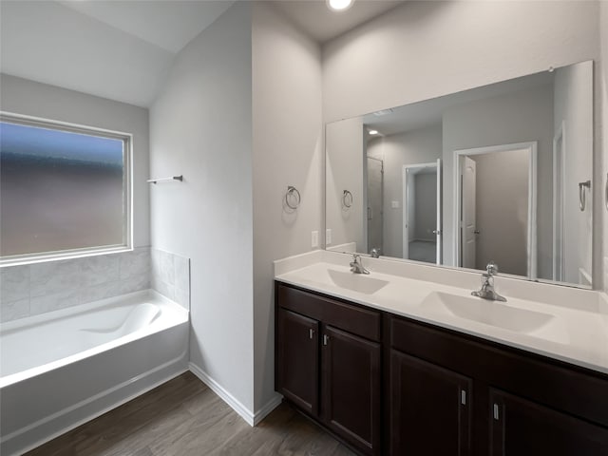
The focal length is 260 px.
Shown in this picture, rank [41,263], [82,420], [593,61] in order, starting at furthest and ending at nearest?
[41,263]
[82,420]
[593,61]

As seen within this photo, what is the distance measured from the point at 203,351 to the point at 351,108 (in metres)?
2.23

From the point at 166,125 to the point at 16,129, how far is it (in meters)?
1.17

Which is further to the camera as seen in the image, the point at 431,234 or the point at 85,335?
the point at 85,335

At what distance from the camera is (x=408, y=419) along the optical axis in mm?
1198

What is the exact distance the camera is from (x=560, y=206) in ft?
4.16

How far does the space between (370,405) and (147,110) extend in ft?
10.8

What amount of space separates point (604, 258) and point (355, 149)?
147 centimetres

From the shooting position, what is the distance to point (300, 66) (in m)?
1.91

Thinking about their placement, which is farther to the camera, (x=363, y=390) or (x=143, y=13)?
(x=143, y=13)

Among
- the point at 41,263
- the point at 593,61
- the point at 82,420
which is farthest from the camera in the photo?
the point at 41,263

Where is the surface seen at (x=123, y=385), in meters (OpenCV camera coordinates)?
(-1.30, 1.13, 1.85)

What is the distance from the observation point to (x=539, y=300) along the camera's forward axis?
50.6 inches

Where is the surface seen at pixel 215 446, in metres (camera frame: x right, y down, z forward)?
(-0.52, 1.29, 1.52)

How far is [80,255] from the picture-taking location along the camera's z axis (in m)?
2.48

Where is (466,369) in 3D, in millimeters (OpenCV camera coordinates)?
(648, 561, 1027)

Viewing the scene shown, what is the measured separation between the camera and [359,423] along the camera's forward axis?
1364 mm

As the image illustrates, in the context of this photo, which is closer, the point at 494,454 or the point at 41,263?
the point at 494,454

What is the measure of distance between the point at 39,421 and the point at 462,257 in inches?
106

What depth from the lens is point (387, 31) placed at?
5.73ft

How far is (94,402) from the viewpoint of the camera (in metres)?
1.72

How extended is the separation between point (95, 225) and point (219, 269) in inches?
67.9

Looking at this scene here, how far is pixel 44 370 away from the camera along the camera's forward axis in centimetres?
154
